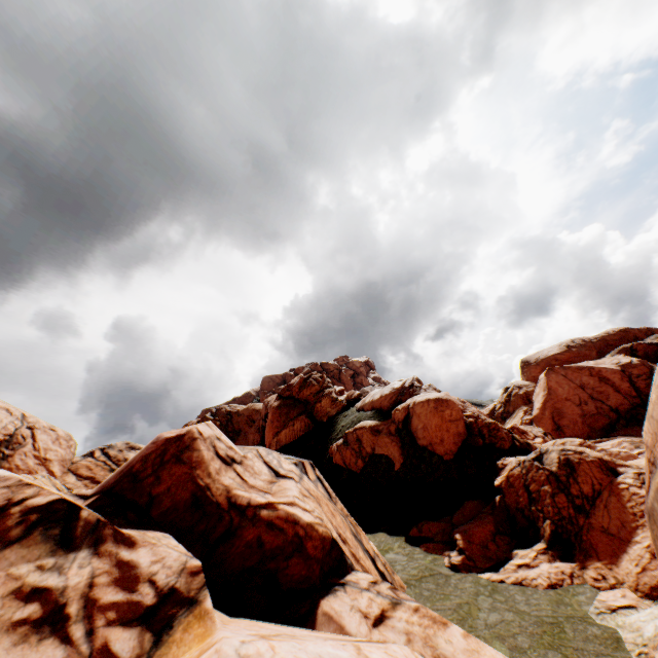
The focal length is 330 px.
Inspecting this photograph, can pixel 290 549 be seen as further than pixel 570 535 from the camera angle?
No

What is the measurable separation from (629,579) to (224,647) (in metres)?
18.2

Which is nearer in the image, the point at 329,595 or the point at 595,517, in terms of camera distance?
the point at 329,595

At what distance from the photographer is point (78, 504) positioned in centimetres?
736

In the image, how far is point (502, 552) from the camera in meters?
17.8

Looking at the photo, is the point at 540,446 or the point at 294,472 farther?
the point at 540,446

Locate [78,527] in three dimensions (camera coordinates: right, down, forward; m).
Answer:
(-5.05, 4.01, 6.63)

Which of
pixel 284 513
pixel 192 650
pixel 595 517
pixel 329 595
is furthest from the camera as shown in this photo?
pixel 595 517

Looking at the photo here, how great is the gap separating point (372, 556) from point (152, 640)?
446 inches

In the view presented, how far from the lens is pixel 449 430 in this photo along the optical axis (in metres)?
26.7

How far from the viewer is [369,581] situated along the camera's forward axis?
9609 millimetres

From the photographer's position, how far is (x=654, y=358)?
52.0m

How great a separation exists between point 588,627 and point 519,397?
184ft

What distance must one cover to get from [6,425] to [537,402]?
89.5 m

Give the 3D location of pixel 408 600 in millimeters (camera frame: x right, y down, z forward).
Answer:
(2199, 7504, 9078)

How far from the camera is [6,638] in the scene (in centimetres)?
486

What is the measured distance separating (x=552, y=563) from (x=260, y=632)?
17.3 meters

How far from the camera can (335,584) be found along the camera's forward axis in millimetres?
9164

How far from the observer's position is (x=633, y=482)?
17.0 m

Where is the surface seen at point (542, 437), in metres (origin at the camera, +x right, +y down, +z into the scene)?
(25.51, 12.97, 39.34)

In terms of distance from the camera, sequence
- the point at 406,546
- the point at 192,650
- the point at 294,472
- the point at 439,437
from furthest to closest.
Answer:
the point at 439,437
the point at 406,546
the point at 294,472
the point at 192,650

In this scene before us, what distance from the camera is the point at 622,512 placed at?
16.2 metres

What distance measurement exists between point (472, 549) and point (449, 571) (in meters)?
1.78
